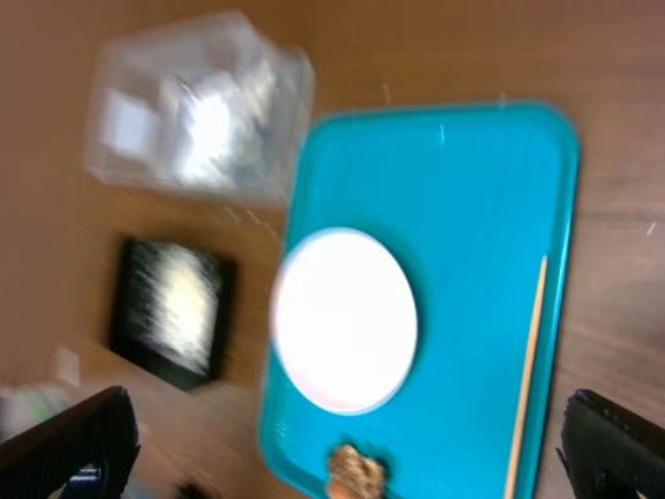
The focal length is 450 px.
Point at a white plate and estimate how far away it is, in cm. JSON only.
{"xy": [345, 322], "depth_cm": 47.0}
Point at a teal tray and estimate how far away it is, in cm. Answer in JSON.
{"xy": [464, 180], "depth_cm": 41.7}
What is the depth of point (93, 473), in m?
0.081
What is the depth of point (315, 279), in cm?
49.9
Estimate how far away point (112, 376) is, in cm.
75.2
